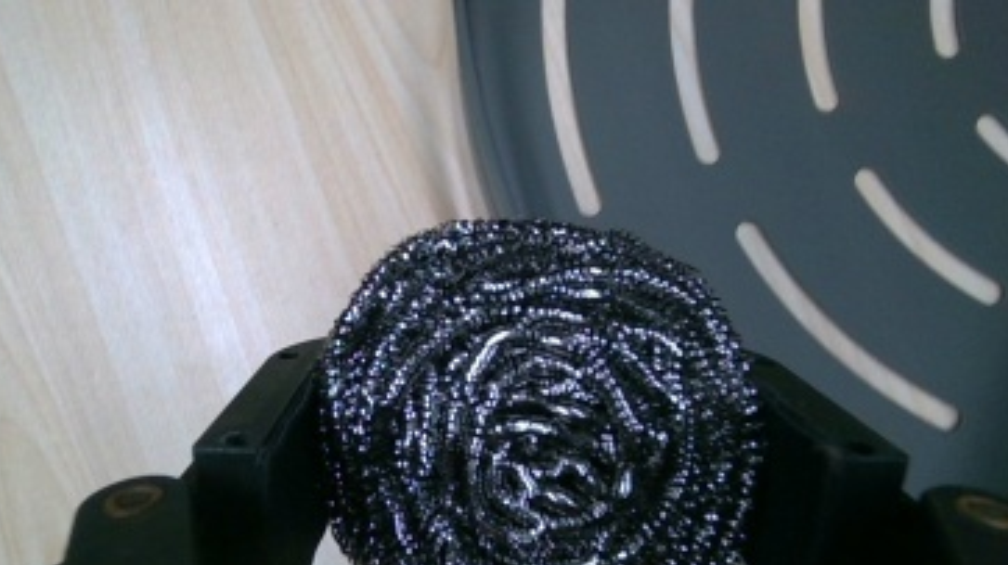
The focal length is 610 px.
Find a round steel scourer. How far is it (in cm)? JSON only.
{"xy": [541, 402], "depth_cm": 7.4}
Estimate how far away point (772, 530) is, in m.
0.077
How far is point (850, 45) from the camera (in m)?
0.188
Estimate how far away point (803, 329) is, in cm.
18.4
